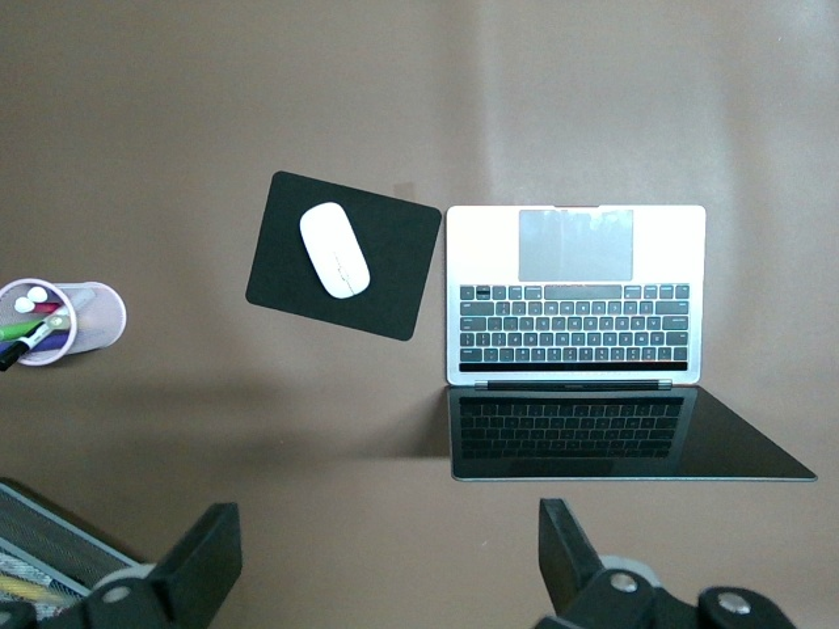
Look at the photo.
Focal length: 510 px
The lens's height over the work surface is 61.0 centimetres.
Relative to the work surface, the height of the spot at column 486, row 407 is 6.0 centimetres.
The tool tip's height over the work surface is 45.1 centimetres.
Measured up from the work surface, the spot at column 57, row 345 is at 7.9 centimetres.
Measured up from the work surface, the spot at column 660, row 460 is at 16.8 centimetres.
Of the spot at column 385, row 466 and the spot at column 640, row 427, the spot at column 385, row 466 is lower.
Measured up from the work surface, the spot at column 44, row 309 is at 10.0 centimetres.
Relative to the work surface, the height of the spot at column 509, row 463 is 17.5 centimetres.
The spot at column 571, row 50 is 0.0 centimetres above the work surface.
